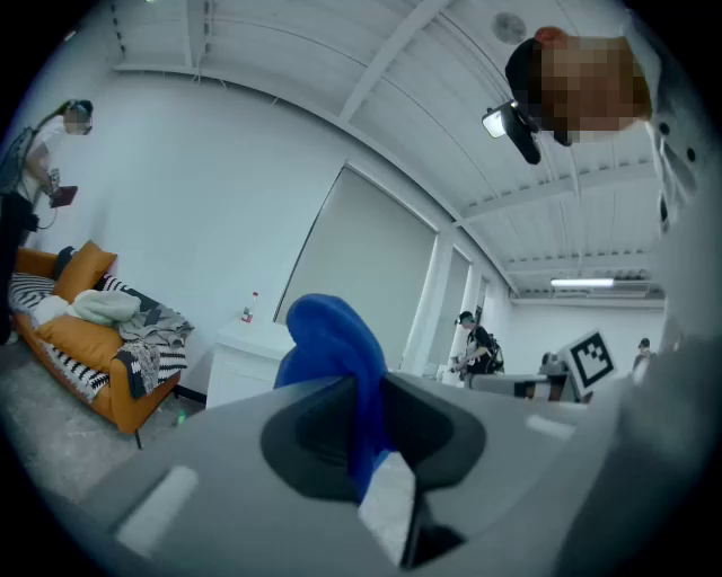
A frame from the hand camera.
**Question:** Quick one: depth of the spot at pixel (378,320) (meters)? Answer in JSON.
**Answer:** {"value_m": 1.81}

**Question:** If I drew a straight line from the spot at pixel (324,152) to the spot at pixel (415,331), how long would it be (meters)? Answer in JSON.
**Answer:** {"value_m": 2.18}

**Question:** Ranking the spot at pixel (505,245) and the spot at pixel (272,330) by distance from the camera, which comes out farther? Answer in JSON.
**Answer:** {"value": "spot at pixel (505,245)"}

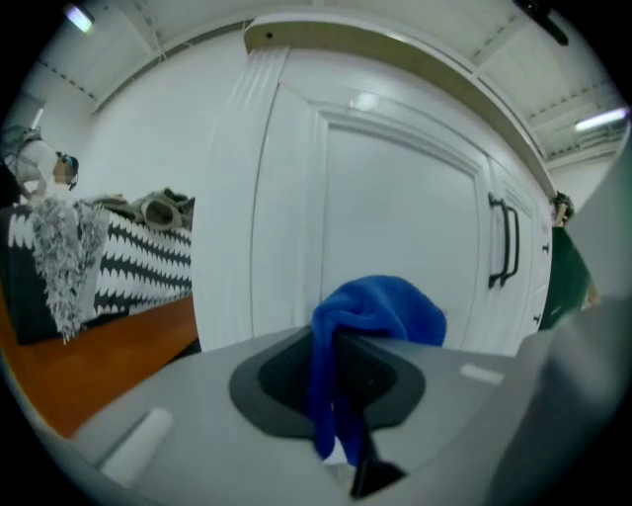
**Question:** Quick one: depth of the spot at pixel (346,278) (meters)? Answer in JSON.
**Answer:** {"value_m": 0.12}

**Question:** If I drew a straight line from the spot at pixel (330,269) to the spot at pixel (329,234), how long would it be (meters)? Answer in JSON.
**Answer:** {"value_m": 0.03}

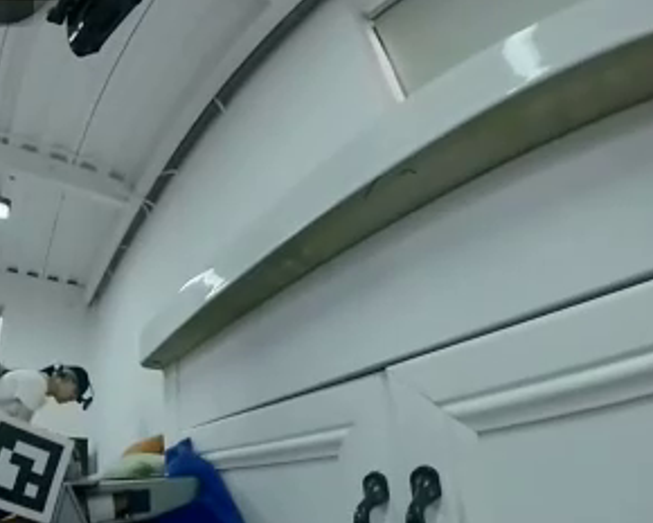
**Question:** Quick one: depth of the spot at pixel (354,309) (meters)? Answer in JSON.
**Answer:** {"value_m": 0.23}

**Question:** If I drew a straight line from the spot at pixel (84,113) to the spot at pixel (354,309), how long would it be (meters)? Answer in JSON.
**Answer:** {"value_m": 2.83}

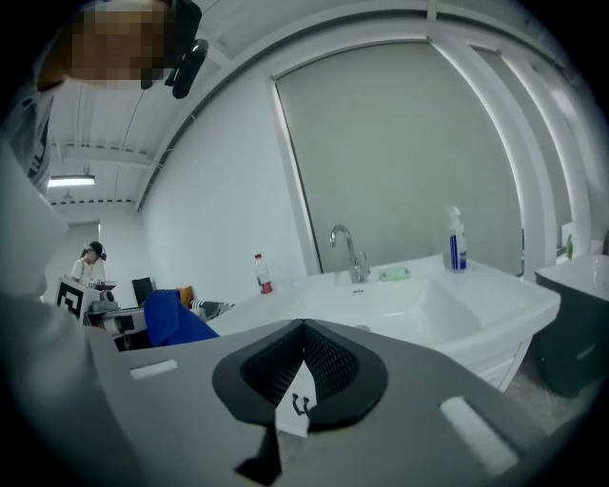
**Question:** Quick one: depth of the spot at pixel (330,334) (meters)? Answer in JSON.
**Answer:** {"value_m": 0.08}

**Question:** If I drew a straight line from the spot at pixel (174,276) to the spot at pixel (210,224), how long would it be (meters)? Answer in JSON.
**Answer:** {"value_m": 1.23}

